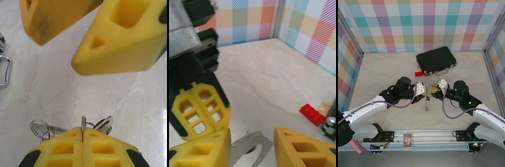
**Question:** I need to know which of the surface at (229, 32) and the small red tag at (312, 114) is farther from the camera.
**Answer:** the surface at (229, 32)

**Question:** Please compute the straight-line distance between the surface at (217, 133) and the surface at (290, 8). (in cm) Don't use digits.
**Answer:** eighty-two centimetres

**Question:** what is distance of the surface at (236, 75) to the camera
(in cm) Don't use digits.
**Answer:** fifty-three centimetres

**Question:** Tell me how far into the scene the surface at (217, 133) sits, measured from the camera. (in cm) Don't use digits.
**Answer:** eight centimetres

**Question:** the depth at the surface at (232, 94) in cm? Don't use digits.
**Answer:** forty-five centimetres

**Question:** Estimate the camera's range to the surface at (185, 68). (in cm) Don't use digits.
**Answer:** eleven centimetres

